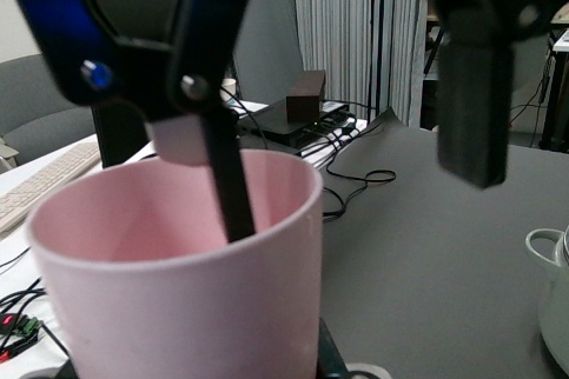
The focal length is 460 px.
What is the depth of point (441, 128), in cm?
16.7
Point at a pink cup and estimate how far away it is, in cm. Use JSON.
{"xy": [190, 327], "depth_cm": 8.0}
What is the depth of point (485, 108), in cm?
14.6
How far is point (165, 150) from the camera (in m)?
0.12
